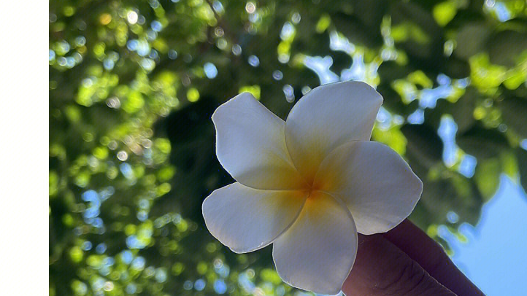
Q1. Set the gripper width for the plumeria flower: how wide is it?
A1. 6.4 cm

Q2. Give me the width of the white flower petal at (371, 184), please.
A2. 3.1 cm

